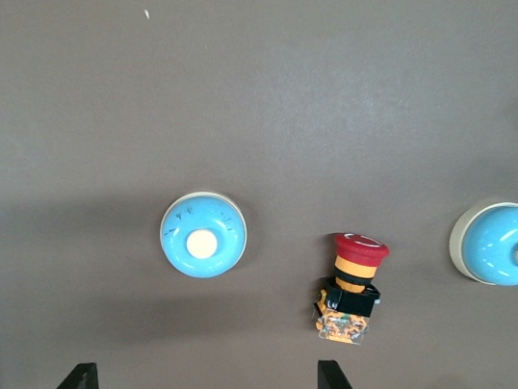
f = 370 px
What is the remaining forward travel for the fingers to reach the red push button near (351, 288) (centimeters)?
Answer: 10 centimeters.
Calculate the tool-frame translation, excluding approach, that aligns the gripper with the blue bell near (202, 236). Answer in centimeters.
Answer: 1 centimeter to the left / 5 centimeters up.
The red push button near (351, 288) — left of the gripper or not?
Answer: No.
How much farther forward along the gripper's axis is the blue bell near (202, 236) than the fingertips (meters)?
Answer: 0.09 meters.
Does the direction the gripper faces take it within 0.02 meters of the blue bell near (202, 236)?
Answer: No.
